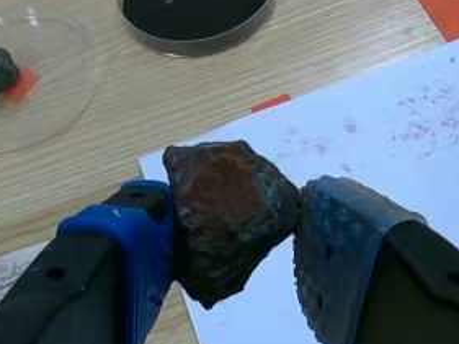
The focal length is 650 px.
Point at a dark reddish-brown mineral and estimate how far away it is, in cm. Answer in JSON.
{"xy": [236, 202], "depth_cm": 12.5}
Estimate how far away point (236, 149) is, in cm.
12.4
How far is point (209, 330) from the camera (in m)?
0.271
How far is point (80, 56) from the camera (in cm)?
35.2
